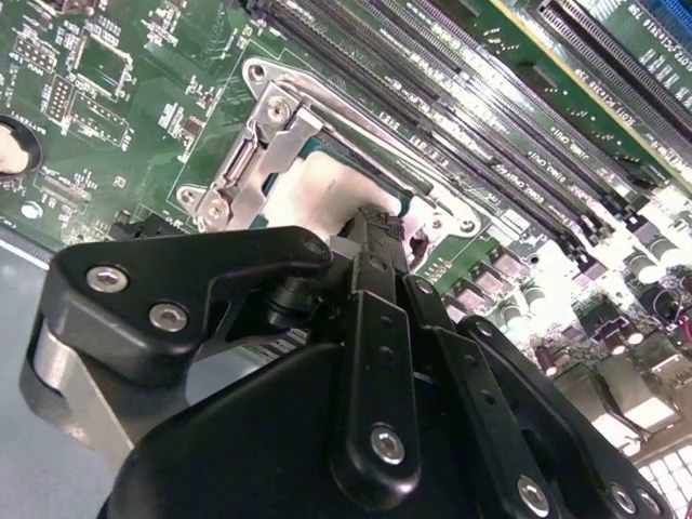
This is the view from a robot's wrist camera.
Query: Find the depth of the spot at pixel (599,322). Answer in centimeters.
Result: 17.6
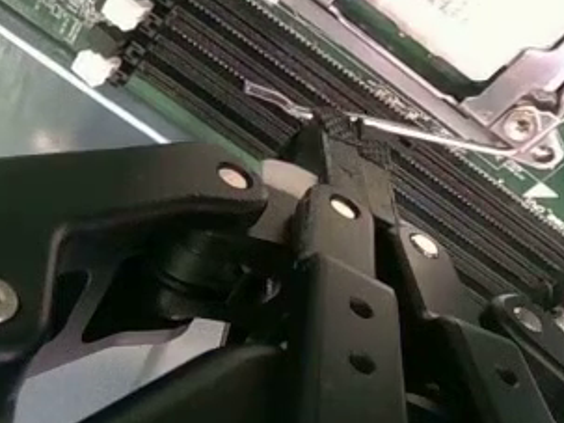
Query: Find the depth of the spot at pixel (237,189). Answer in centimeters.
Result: 11.0
